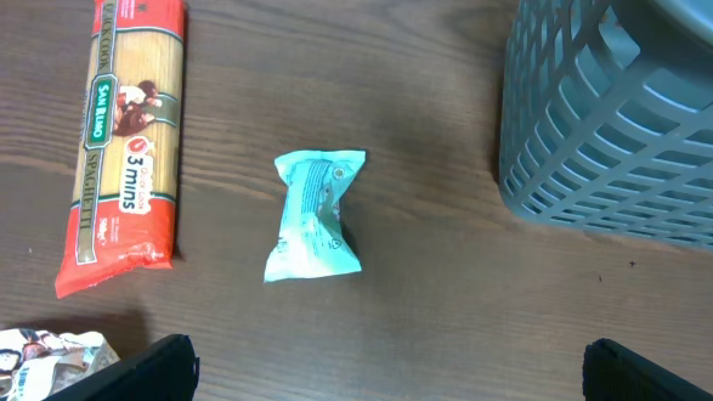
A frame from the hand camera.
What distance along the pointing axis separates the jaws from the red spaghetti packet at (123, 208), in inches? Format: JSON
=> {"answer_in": 9.0}
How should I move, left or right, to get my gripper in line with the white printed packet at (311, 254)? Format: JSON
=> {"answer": "left"}
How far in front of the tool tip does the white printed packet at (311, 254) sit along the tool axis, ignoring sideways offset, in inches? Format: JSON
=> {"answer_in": 8.2}
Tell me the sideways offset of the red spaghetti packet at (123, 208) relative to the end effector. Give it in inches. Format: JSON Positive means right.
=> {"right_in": -8.9}
